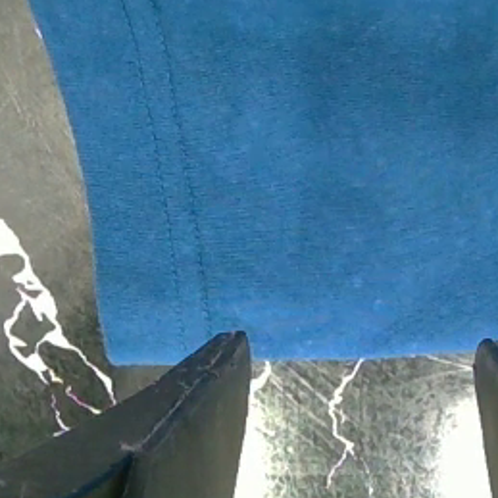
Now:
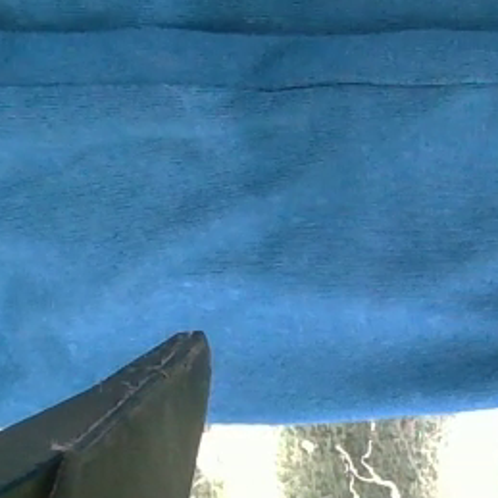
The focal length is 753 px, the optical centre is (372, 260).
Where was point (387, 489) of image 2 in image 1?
out of view
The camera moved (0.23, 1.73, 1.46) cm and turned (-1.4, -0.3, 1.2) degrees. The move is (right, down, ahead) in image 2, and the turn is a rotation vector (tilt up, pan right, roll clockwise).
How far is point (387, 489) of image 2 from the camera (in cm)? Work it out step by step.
In image 1: out of view, so can't triangulate
Depth: about 23.5 cm
